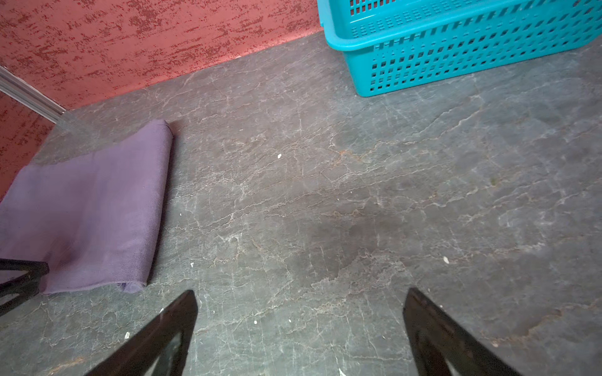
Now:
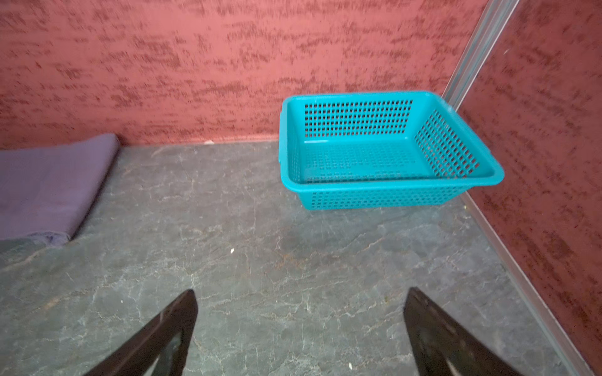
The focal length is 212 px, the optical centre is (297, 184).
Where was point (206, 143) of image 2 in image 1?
[235, 58]
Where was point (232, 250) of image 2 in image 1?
[279, 155]
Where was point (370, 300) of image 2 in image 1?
[468, 186]
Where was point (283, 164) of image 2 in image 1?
[327, 24]
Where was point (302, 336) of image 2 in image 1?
[375, 232]
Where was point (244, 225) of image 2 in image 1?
[289, 129]
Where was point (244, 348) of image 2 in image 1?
[307, 247]
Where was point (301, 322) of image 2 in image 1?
[372, 218]
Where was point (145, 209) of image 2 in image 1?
[187, 133]
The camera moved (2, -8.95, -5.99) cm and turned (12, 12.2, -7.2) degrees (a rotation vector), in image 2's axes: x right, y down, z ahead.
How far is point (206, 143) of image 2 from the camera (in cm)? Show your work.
In image 1: (235, 58)
Lens distortion: small, but non-square pixels can throw off triangulation
Estimated depth ≈ 55.2 cm
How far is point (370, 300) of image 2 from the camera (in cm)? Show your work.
In image 1: (468, 186)
Lens distortion: small, but non-square pixels can throw off triangulation
Estimated depth ≈ 31.8 cm
